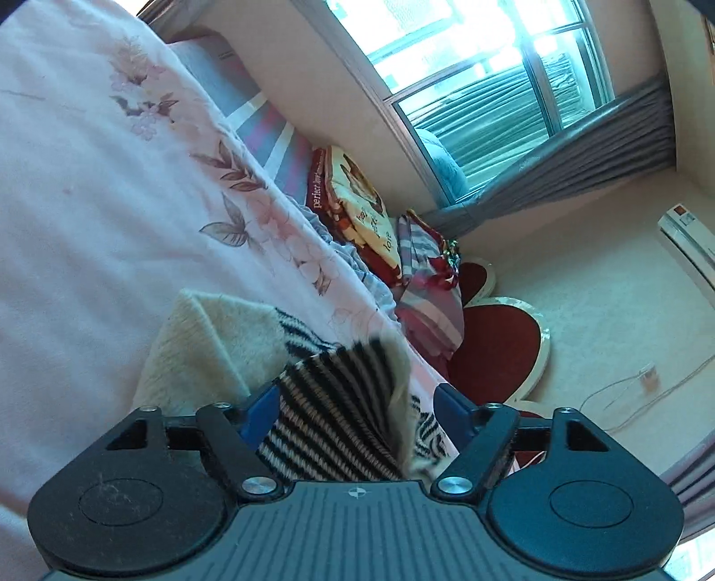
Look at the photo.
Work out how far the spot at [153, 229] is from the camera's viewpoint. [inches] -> 5.6 in
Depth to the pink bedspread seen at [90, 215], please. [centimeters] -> 10.7 cm
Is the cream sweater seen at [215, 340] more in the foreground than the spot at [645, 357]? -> Yep
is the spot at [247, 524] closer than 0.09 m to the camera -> Yep
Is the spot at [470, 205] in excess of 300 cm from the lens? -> Nope
